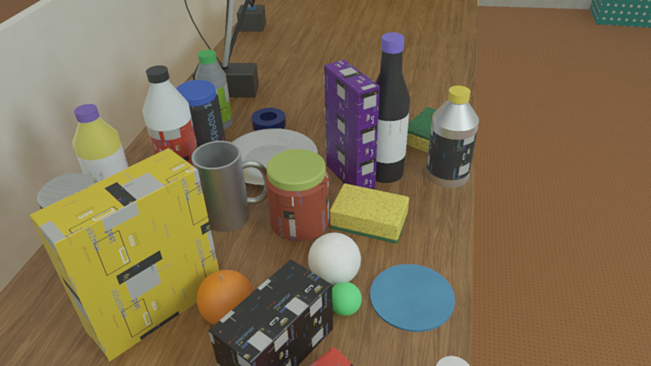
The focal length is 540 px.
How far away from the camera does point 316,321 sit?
1.978 ft

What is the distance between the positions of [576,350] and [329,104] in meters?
1.127

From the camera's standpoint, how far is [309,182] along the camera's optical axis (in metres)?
0.703

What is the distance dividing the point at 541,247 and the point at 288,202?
4.403ft

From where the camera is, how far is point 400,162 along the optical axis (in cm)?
84.7

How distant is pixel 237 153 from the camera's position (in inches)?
29.83

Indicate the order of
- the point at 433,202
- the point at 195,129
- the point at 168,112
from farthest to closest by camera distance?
the point at 195,129
the point at 433,202
the point at 168,112

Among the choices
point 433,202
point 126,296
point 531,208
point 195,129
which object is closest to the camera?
point 126,296

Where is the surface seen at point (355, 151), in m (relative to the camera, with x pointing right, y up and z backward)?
(0.044, 0.046, -0.789)

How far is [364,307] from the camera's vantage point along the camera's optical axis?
67.3 centimetres

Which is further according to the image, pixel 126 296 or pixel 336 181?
pixel 336 181

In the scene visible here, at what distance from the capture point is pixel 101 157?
0.766 metres

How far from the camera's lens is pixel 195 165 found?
0.723 m

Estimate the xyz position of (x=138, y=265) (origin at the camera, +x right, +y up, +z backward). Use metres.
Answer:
(-0.202, -0.089, -0.588)

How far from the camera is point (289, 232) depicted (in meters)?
0.749

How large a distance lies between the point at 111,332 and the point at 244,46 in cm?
82.9

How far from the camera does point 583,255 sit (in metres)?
1.771

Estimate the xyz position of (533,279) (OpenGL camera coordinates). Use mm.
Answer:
(648, -302, -1697)

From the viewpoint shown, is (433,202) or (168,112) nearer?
(168,112)

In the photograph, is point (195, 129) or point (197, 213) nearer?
point (197, 213)

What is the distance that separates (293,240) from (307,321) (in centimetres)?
18.7

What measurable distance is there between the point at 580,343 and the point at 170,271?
1.300 meters

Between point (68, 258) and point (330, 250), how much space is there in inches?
11.40
